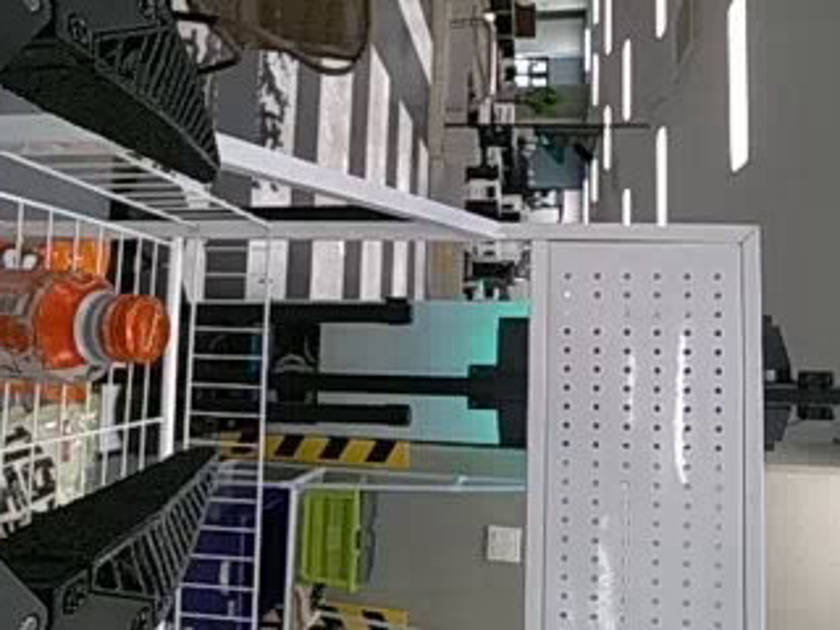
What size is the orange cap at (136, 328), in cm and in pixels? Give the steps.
True span ≈ 3.7 cm
Edges: (136, 295), (136, 363)
Apparent span = 363 - 295 = 68 px
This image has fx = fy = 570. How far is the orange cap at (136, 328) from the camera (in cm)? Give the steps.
Distance from the camera = focal length × true span / apparent span = 570 × 3.7 / 68 = 31.0 cm
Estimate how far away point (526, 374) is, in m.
1.385
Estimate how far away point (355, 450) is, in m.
2.157
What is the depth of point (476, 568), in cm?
206.3
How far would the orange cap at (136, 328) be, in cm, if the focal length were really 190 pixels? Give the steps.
Distance from the camera = focal length × true span / apparent span = 190 × 3.7 / 68 = 10.3 cm
